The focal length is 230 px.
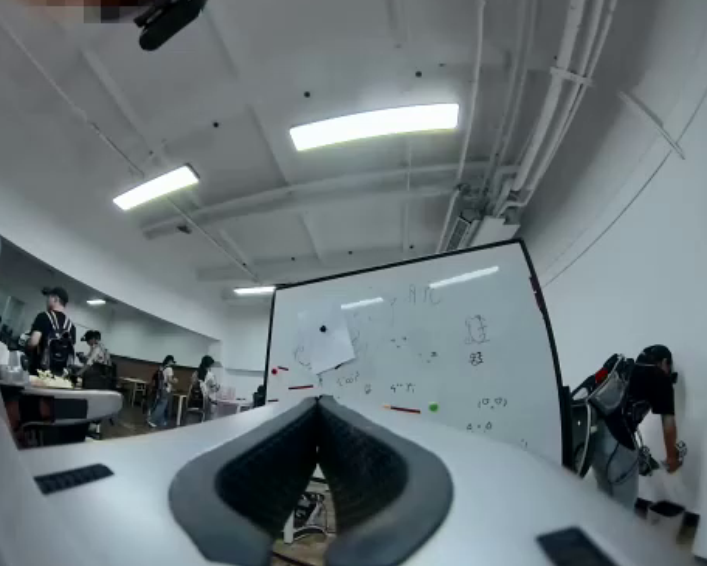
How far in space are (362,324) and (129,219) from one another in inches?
186.34

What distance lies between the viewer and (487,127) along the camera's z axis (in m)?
2.066

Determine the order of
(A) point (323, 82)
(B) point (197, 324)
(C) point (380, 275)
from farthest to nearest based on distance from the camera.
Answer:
(B) point (197, 324) > (A) point (323, 82) > (C) point (380, 275)

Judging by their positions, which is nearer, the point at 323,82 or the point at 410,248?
the point at 323,82

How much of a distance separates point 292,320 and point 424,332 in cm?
61.6

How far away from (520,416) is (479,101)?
258.0 centimetres

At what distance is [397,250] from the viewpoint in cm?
404.8

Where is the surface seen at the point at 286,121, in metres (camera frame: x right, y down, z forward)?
(-0.661, -1.692, 2.080)

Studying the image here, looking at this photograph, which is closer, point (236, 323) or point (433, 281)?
point (433, 281)

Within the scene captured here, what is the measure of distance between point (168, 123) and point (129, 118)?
534 millimetres

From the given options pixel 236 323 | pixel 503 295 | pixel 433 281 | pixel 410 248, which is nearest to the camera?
pixel 503 295

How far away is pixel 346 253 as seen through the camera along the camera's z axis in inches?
163.33

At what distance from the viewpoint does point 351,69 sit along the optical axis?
1663 mm

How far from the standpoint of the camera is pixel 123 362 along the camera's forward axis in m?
3.318

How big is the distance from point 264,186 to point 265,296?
293.1 centimetres

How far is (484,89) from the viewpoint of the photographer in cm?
172.2

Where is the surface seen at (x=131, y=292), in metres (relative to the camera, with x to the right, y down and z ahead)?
(-3.974, 0.180, 3.107)

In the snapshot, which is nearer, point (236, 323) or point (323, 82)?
point (323, 82)

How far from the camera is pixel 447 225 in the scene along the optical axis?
2828mm

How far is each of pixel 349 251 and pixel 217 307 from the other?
141.22 inches

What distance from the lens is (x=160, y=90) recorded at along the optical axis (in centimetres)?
148.1

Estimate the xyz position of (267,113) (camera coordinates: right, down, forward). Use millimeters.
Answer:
(-836, -1748, 1978)

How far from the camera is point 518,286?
0.807 meters
